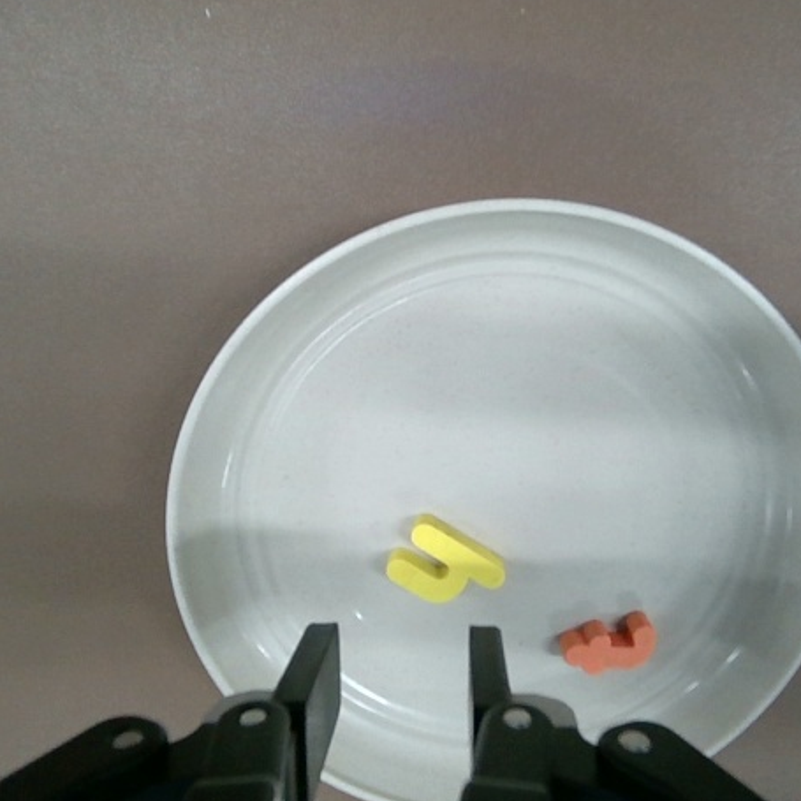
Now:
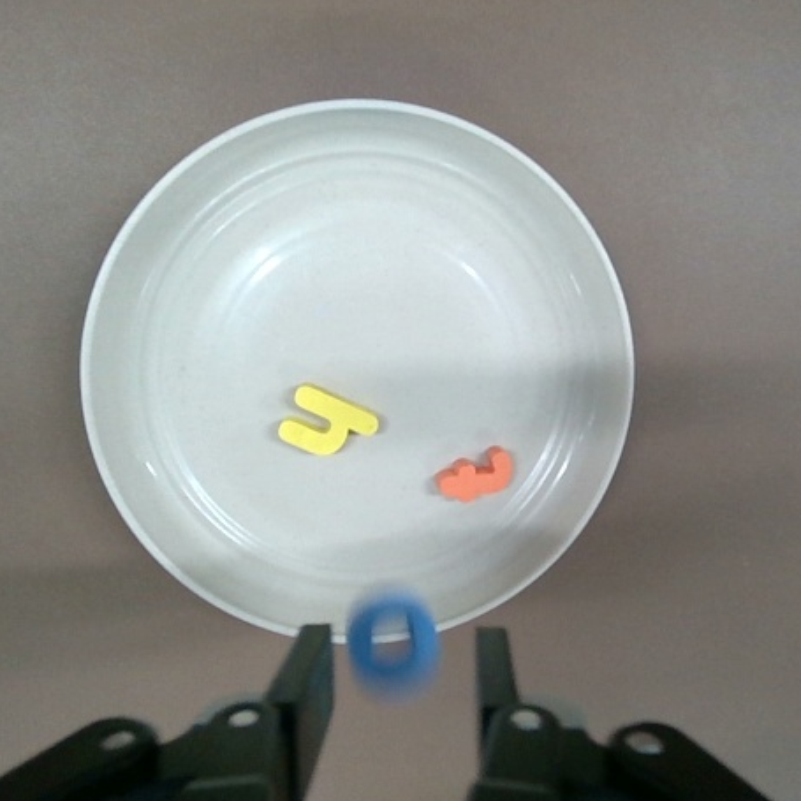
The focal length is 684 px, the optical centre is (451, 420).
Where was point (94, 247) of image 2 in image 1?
[204, 323]
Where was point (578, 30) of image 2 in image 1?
out of view
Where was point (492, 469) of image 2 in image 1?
[630, 641]
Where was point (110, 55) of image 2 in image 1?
[252, 100]
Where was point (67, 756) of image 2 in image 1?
on the gripper
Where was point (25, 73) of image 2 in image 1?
[153, 113]
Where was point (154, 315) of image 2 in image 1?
[261, 420]
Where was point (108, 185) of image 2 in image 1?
[229, 254]
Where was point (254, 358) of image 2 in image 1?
[370, 476]
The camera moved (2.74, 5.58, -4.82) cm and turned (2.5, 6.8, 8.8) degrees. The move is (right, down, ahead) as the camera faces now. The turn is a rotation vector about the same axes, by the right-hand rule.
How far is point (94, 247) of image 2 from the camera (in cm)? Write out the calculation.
In image 1: (204, 323)
Lens distortion: small
Without the rotation = (204, 323) rotated by (-2.5, -6.8, -8.8) degrees = (99, 396)
Shift in y = 396 - 247 = 149 px
Pixels from centre = 396 - 420 = -24 px
Depth = (focal length * move down - pixels from centre * move ahead) / shift = (684 * 5.58 - (-24) * (-4.82)) / 149 = (3816.72 - 115.68) / 149 = 3701.04 / 149 = 24.8 cm
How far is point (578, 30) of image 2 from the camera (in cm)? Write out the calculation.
In image 1: out of view, so can't triangulate
Depth by eye: about 25.7 cm
